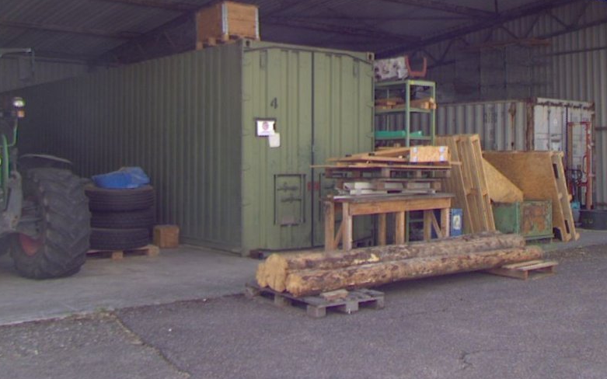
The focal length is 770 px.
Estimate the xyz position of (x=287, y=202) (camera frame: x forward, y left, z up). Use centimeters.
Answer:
(1084, 23, -17)

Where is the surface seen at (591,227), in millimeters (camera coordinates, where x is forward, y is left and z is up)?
(14280, -5326, -683)

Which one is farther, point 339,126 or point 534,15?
point 534,15

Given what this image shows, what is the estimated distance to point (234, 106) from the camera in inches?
413

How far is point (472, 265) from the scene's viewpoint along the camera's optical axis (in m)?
8.63

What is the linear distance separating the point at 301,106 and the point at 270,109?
0.53 m

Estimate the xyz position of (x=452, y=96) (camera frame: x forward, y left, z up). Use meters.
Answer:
(18.75, -3.65, 2.18)

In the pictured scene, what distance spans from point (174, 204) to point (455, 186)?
4.28 m

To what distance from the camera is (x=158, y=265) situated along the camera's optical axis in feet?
31.8

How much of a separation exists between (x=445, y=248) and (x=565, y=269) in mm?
1826

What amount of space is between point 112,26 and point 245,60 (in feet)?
32.3

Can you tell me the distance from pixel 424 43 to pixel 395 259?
597 inches

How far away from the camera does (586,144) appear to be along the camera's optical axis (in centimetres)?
1702

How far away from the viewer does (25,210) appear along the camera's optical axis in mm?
9049

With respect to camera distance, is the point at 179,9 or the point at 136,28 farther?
the point at 136,28

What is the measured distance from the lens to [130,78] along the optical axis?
12.9m

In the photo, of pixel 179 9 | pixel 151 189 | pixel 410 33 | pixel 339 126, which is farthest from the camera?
pixel 410 33

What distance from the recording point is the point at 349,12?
19.2 metres

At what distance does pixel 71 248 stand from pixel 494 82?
13.1m

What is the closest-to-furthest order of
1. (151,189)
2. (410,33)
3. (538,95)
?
(151,189), (538,95), (410,33)

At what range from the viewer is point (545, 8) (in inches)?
739

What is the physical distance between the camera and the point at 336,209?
1001 cm

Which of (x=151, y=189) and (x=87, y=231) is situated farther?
(x=151, y=189)
